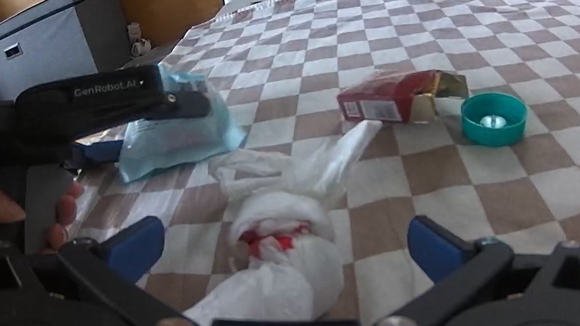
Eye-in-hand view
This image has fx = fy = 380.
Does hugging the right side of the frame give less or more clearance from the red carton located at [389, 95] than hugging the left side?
less
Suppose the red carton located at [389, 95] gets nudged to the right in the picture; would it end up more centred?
no
